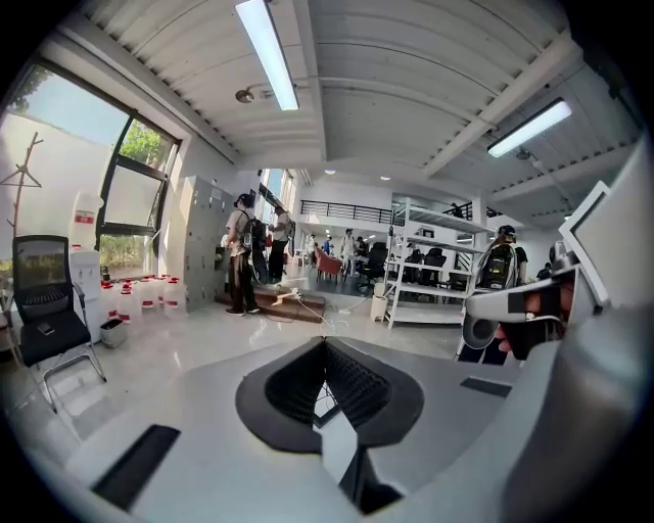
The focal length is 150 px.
Estimate depth: the spot at pixel x=290, y=332. Use metres. Answer in a sentence.
Answer: The camera is separated from the spot at pixel x=290, y=332 by 1.7 m.
Estimate depth: the spot at pixel x=255, y=150. Use metres. Answer in a sentence.
Answer: The camera is separated from the spot at pixel x=255, y=150 by 2.5 m.
Estimate depth: the spot at pixel x=216, y=357. Use metres. Answer in a sentence.
Answer: The camera is separated from the spot at pixel x=216, y=357 by 1.1 m.
Estimate depth: the spot at pixel x=372, y=155. Use metres. Answer in a sentence.
Answer: The camera is separated from the spot at pixel x=372, y=155 by 2.4 m.
Estimate depth: the spot at pixel x=377, y=283. Use metres. Answer in a sentence.
Answer: The camera is separated from the spot at pixel x=377, y=283 by 2.6 m.
Estimate depth: the spot at pixel x=299, y=336. Use metres. Answer in a sentence.
Answer: The camera is separated from the spot at pixel x=299, y=336 by 1.7 m.
Distance of the spot at pixel x=236, y=246 from the lens in metres? Answer in a sentence.
Answer: The distance between the lens and the spot at pixel x=236, y=246 is 1.9 m.
